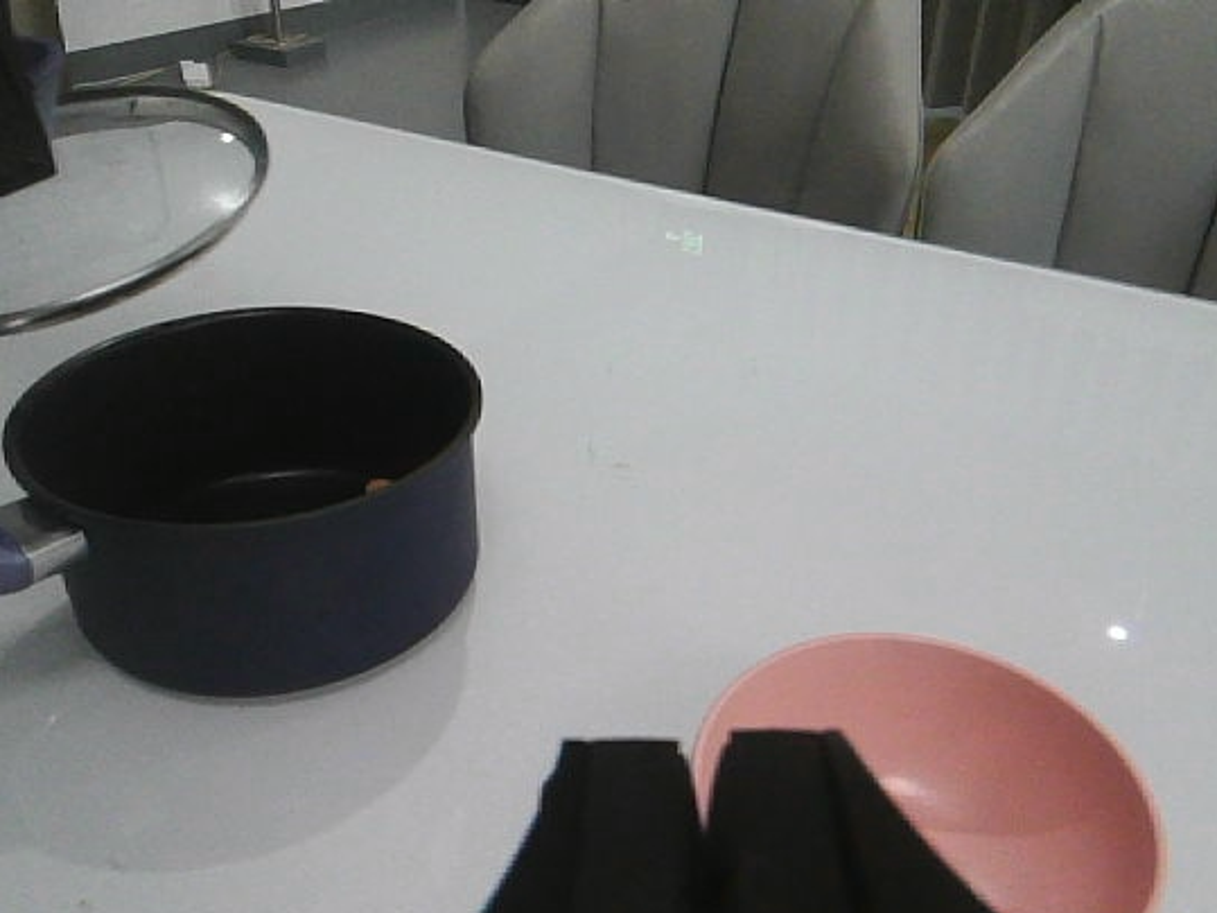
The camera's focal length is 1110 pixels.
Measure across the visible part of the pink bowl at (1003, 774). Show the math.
True span: about 13.3 cm
Opposite edges: (734, 682), (1161, 872)
Span in pixels = sqrt((1161 - 734)^2 + (872 - 682)^2) = 467 px
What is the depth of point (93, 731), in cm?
39.9
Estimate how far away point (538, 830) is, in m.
0.09
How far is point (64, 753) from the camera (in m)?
0.39
